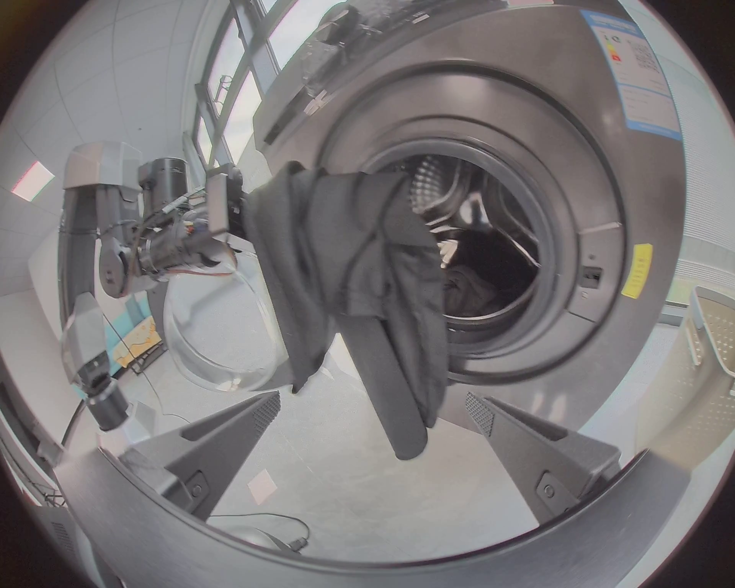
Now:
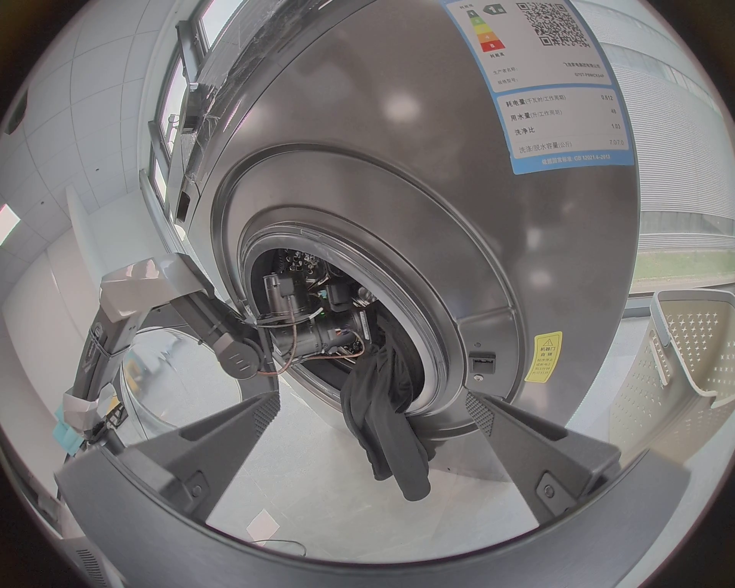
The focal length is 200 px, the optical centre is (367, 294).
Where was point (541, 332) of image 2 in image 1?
[639, 242]
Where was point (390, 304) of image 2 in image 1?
[529, 211]
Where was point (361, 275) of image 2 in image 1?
[512, 181]
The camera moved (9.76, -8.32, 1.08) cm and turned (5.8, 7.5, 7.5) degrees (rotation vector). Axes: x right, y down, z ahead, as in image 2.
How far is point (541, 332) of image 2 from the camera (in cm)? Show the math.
In image 1: (639, 242)
Lens distortion: too large to triangulate
Depth ≈ 9.9 cm
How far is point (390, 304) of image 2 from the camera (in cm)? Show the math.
In image 1: (529, 211)
Lens distortion: too large to triangulate
Depth ≈ 15.4 cm
